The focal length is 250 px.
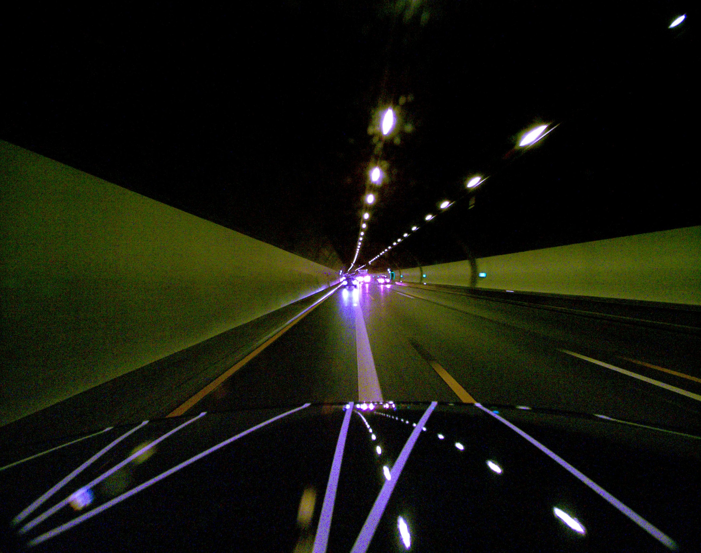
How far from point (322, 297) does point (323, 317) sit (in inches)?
335

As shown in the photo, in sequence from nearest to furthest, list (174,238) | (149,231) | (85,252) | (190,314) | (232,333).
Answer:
(85,252), (149,231), (174,238), (190,314), (232,333)

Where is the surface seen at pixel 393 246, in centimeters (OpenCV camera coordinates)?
(817, -641, 4797)

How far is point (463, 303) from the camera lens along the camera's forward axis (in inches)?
570

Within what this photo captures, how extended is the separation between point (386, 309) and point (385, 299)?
573 centimetres

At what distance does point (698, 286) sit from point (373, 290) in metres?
22.0

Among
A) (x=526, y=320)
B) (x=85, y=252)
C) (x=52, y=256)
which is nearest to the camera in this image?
(x=52, y=256)

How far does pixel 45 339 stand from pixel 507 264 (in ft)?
79.6

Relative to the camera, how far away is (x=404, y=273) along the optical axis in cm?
6144

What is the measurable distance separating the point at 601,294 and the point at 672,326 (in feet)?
29.0

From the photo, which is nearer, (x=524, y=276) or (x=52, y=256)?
(x=52, y=256)

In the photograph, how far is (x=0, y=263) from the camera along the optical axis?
8.89ft

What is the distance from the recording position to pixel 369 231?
34.0m

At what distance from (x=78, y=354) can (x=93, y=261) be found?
4.42 feet

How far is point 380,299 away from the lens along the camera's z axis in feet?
59.9

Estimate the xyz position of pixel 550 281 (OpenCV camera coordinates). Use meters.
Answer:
(12.99, 0.14, 16.12)

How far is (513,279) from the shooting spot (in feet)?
65.0

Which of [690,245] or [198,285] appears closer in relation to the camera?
[198,285]

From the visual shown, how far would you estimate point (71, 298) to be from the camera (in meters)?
3.37

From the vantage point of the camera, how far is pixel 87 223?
3572 mm

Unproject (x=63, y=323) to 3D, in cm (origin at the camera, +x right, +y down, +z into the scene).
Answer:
(-381, 58, 325)

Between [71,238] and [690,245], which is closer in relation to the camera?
[71,238]

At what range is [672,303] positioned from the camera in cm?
982
